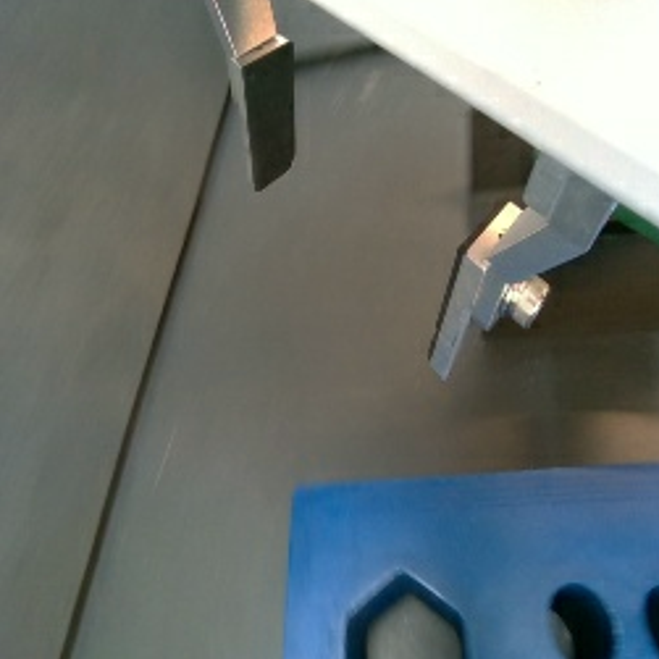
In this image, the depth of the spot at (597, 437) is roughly 7.7 in.
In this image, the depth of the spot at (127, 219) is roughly 11.2 in.
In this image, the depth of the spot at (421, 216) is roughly 10.8 in.
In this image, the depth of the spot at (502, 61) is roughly 2.7 in.
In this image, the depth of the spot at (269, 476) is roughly 8.8 in.
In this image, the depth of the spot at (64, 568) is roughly 8.3 in.
